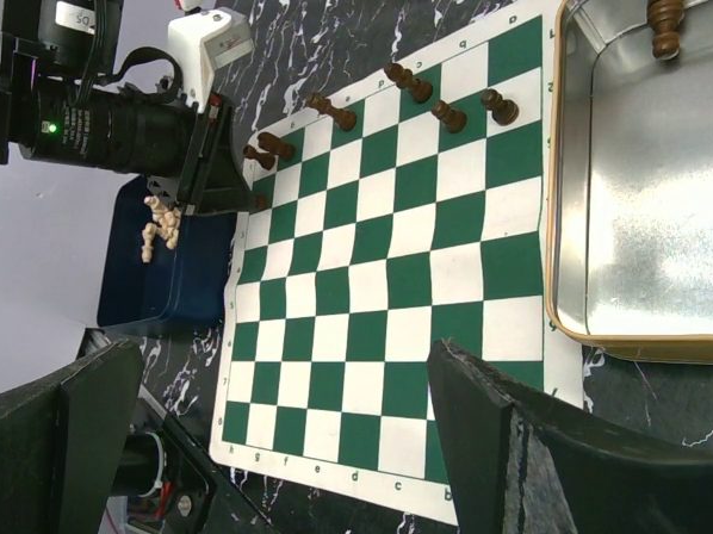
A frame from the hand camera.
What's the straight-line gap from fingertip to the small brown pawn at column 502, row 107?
roughly 25.1cm
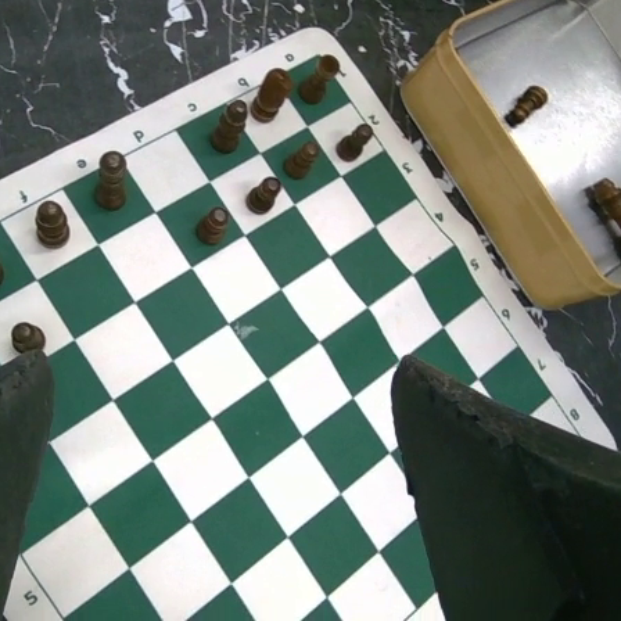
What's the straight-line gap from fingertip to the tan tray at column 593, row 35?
roughly 44.5cm
